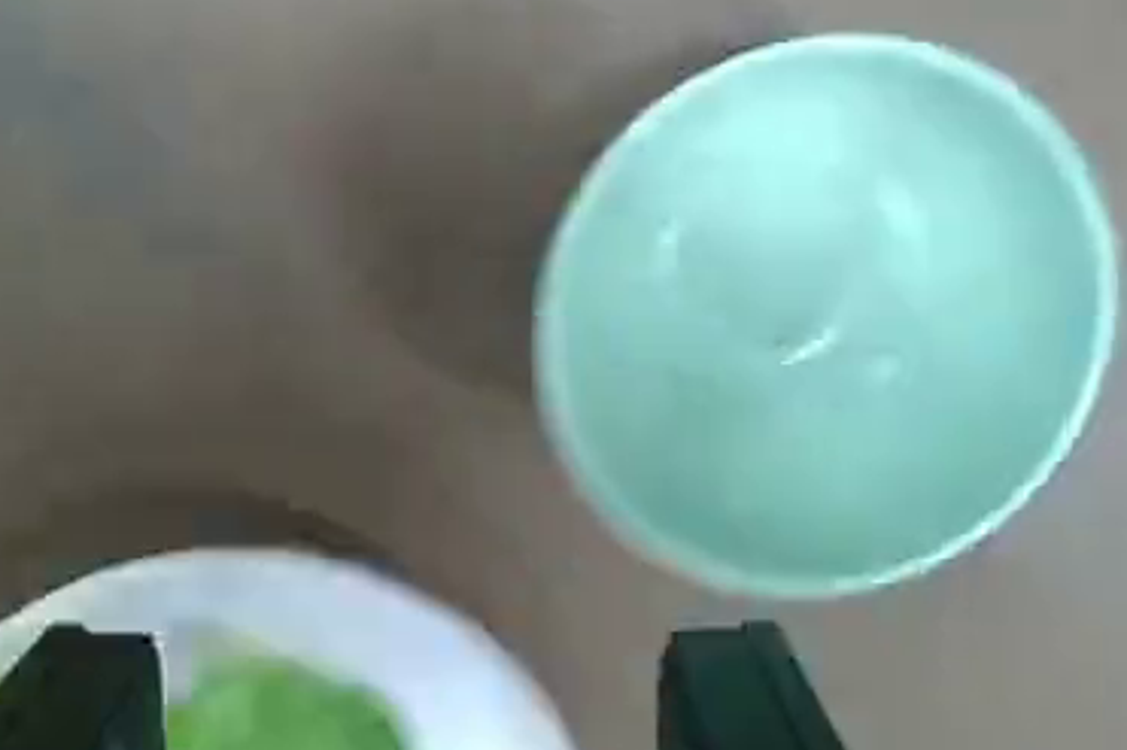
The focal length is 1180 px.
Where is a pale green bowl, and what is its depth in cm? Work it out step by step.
Pixel: (830, 283)
Opposite edges: (539, 317), (1116, 317)
Size in pixels = 1116 - 539 = 577 px
Actual size ≈ 12.9 cm
Depth = focal length * actual size / size in pixels = 1180 * 12.9 / 577 = 26.4 cm
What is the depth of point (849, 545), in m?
0.268
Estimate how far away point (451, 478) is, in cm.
31.1
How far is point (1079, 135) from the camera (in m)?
0.297
